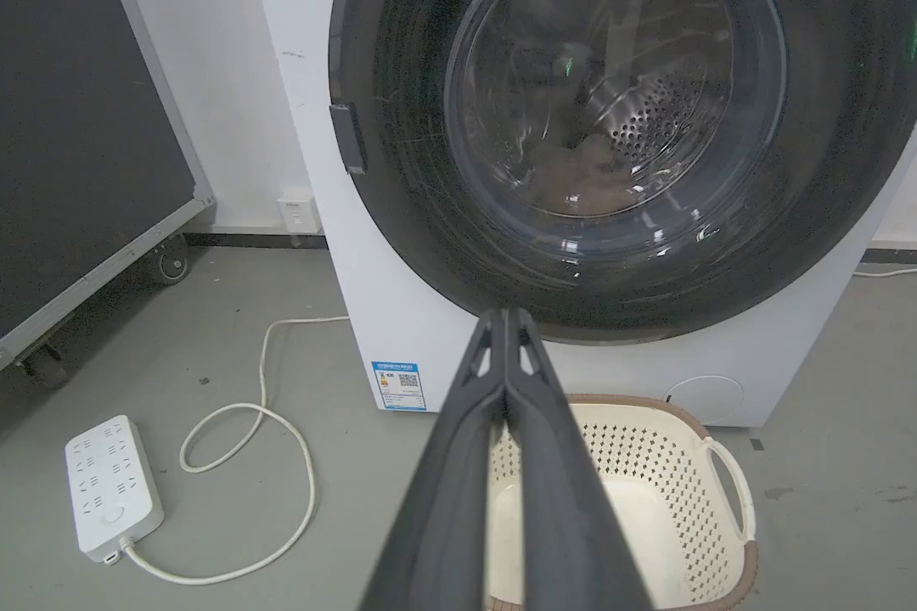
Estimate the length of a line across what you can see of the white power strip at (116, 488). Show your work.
Real size ≈ 10.9 cm
Endpoints: (72, 503), (151, 478)
Size in the image = √((151 - 72)² + (503 - 478)²) = 83 px
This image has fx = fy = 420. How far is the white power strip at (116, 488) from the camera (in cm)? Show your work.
Depth = focal length · real size / size in the image = 420 · 10.9 / 83 = 55.2 cm
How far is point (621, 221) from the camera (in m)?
0.471
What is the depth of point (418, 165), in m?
0.402
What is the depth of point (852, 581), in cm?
48.6
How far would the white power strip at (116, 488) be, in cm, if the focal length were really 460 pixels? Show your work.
Depth = focal length · real size / size in the image = 460 · 10.9 / 83 = 60.4 cm
